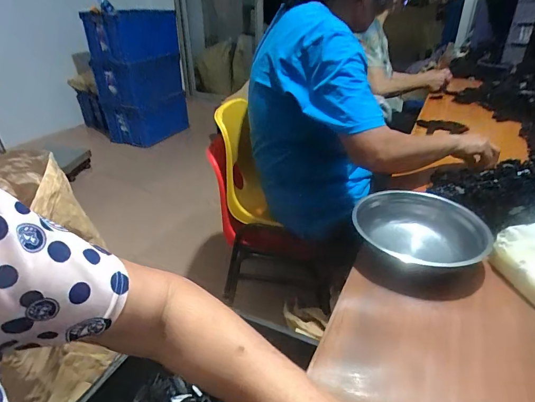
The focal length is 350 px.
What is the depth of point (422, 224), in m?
0.536
